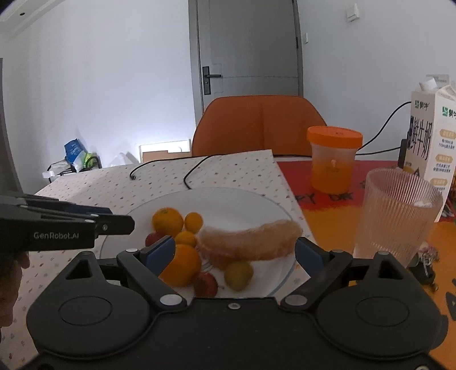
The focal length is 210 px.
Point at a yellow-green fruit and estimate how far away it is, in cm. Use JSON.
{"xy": [238, 274], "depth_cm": 17.3}
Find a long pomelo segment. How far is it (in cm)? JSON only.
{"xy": [250, 240], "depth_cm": 17.4}
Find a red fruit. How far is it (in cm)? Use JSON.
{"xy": [205, 283], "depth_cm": 16.6}
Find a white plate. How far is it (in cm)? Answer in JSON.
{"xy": [228, 202], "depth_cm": 28.3}
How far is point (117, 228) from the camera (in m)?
0.160
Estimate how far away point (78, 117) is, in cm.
155.6
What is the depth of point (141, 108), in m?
1.580
